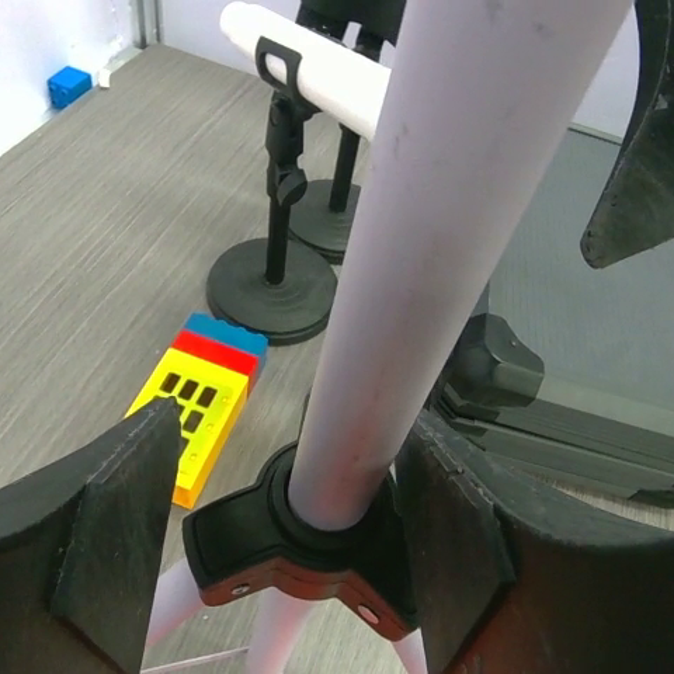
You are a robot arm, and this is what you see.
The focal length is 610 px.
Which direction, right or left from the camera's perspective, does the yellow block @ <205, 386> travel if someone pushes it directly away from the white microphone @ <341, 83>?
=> left
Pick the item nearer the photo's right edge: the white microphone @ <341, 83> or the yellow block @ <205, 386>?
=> the white microphone
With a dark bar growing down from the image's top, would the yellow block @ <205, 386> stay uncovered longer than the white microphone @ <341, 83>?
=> yes
